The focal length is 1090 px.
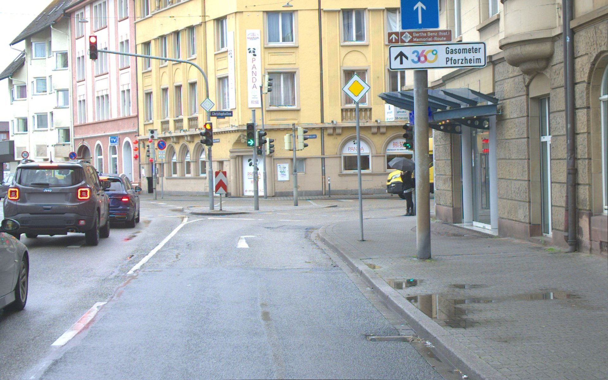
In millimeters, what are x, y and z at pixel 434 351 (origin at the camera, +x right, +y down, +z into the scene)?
(1178, 1455, 9616)

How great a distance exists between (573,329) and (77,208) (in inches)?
490

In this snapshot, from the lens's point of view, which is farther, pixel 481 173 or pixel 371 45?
pixel 371 45

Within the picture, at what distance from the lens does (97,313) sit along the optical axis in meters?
11.5

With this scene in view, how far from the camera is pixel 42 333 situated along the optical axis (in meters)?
10.2

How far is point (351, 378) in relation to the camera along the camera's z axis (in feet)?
27.2

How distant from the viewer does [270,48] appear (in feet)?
187

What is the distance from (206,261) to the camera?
58.2 feet

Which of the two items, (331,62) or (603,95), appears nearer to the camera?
(603,95)

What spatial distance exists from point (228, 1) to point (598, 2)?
4459 centimetres

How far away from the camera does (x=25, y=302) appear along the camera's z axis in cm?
1126

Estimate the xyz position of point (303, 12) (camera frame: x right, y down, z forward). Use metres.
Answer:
(0.07, -9.12, 57.23)

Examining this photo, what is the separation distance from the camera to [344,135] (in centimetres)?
5736

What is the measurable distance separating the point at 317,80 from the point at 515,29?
38.6 metres

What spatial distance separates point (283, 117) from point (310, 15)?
548cm

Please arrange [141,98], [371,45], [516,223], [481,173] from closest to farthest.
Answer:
[516,223]
[481,173]
[371,45]
[141,98]

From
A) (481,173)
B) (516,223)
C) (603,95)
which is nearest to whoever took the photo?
(603,95)

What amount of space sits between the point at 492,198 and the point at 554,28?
9642mm

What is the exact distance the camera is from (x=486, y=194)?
25.5m

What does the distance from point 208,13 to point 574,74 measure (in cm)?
4558

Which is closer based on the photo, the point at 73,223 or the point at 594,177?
the point at 594,177

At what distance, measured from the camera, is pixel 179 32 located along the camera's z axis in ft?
214

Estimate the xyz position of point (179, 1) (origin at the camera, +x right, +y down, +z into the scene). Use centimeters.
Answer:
(-754, -1132, 6701)
